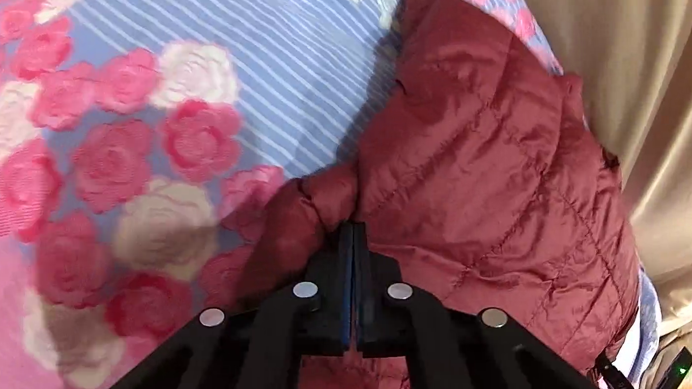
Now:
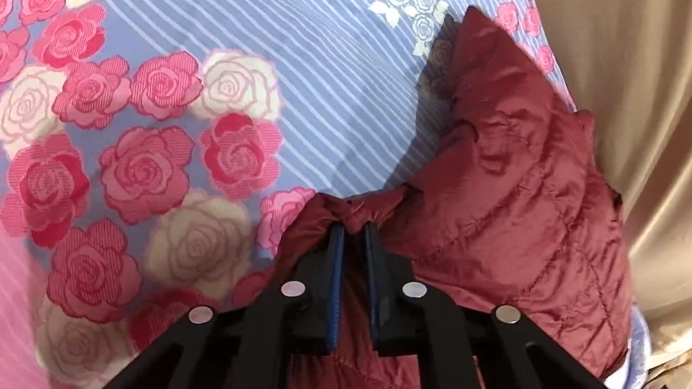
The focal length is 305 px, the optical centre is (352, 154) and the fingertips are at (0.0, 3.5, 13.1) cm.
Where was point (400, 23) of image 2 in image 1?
out of view
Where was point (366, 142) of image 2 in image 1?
[330, 116]
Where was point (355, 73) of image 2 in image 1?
[315, 50]
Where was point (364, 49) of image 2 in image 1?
[326, 26]
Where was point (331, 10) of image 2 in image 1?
out of view
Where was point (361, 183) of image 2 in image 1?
[326, 155]
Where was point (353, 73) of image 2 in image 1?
[313, 50]
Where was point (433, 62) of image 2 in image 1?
[401, 32]
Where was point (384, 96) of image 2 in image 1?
[347, 70]
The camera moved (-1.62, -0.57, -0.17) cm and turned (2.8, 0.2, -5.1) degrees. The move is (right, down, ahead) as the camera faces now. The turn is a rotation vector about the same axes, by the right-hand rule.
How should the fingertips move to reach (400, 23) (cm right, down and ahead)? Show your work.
Match in image 1: out of view, so can't triangulate
Estimated depth ≈ 18.4 cm
Right of the camera ≈ 3.2 cm
Down from the camera ≈ -8.6 cm
From the fingertips = (right, down, depth) - fingertips = (3.2, -8.6, 18.4) - (0.0, 3.5, 13.1) = (3.2, -12.1, 5.3) cm
Between the fingers? no
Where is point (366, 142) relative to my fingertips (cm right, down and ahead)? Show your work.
Match in image 1: (330, 116)
Lens distortion: small
Corrected for the turn = (330, 116) rotated by (-2.8, -0.2, 5.1) degrees = (332, 129)
Disparity in x = 332 - 366 = -34 px
Pixels from centre = 332 - 352 = -20 px
Depth = (focal length * move right - pixels from centre * move ahead) / disparity = (305 * (-1.62) - (-20) * (-0.17)) / (-34) = (-494.1 - 3.4) / (-34) = -497.5 / (-34) = 14.6 cm
Right of the camera = (x - centre x) * depth / focal length = (366 - 352) * 14.6 / 305 = 0.7 cm
Down from the camera = (y - centre y) * depth / focal length = (142 - 154) * 14.6 / 305 = -0.6 cm
From the fingertips = (right, down, depth) - fingertips = (0.7, -0.6, 14.6) - (0.0, 3.5, 13.1) = (0.7, -4.1, 1.5) cm
Between the fingers? no
